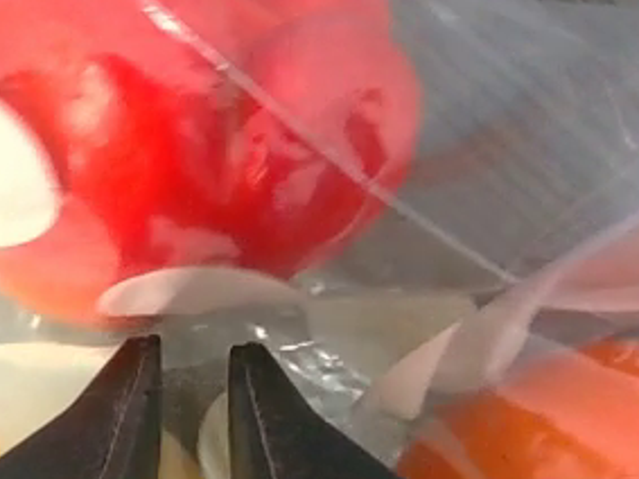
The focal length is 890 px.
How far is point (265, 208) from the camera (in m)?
0.109
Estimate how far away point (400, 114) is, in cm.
11.0
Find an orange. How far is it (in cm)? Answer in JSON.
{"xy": [615, 412], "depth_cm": 12.6}
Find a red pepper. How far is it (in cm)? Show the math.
Pixel: (204, 66)
Edge pixels: (11, 106), (388, 19)
Apparent size = √((388 − 11)² + (106 − 19)²) = 387 px
Real size ≈ 4.8 cm
Depth = focal length × real size / apparent size = 890 × 4.8 / 387 = 11.0 cm
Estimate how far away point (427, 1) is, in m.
0.143
